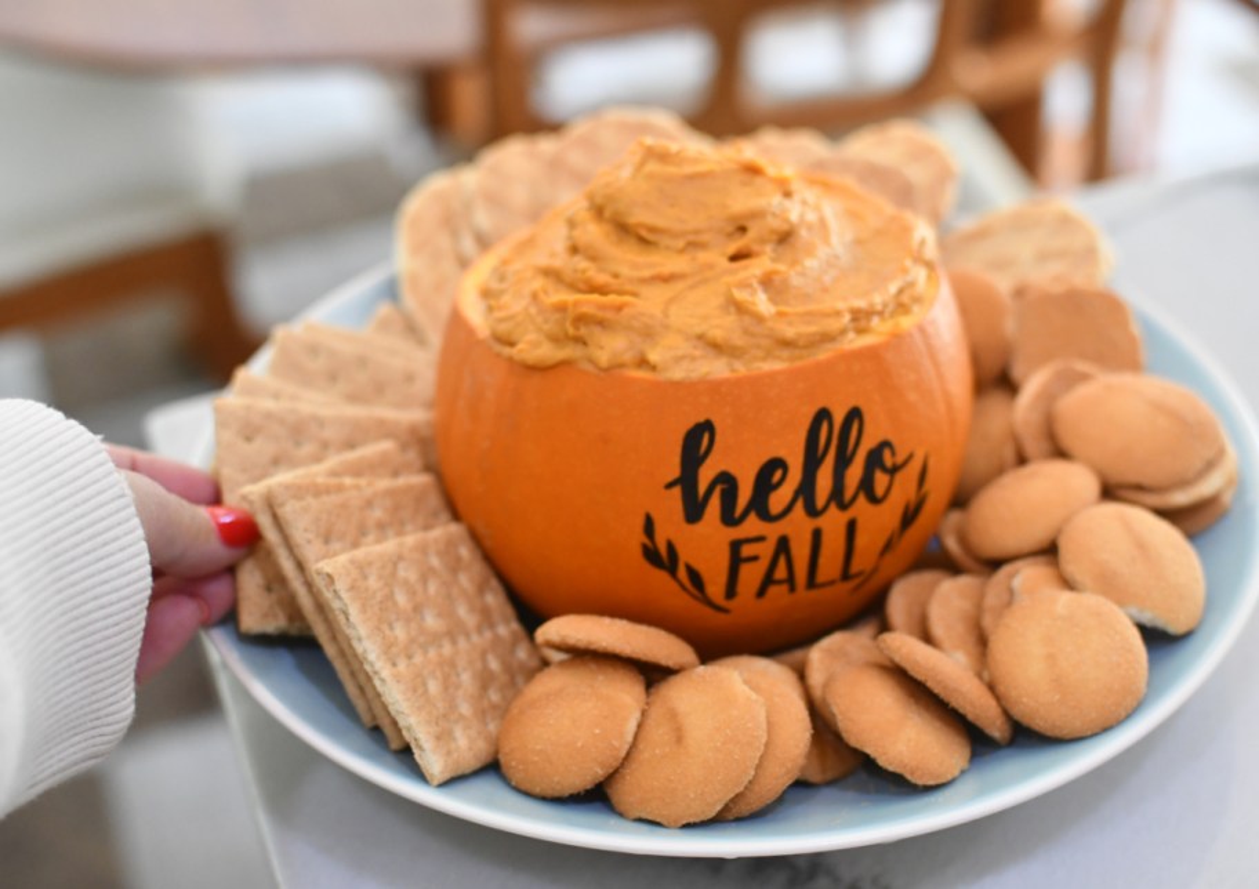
Query: How far into the scene is the surface at (1011,656), counting from the camera? Answer in a sentence.
Result: Looking through the camera, the surface at (1011,656) is about 521 millimeters away.
Query: How far into the scene is the graham cracker at (344,532), counting from the camera? Answer in a sentence.
Result: Looking through the camera, the graham cracker at (344,532) is about 551 millimeters away.
Query: How far into the scene is the surface at (504,576), counting from the camera? Answer in a sentence.
Result: Looking through the camera, the surface at (504,576) is about 580 millimeters away.
Query: How far into the scene is the creamy orange dip at (704,268), counting from the camera? Answer in a sentence.
Result: Looking through the camera, the creamy orange dip at (704,268) is about 539 millimeters away.
Query: How far into the scene is the stack of graham crackers, counting from the camera? Answer in a sentence.
Result: Looking through the camera, the stack of graham crackers is about 556 millimeters away.
Query: How far into the scene is the round cookie at (1138,431), counting from the camera? Answer in a sentence.
Result: Looking through the camera, the round cookie at (1138,431) is about 571 millimeters away.
Query: What is the true 3D distance from the creamy orange dip at (704,268) to the stack of graham crackers at (369,540)? Answer in a sentence.
Result: Measured in 3D, the distance from the creamy orange dip at (704,268) to the stack of graham crackers at (369,540) is 118 millimeters.
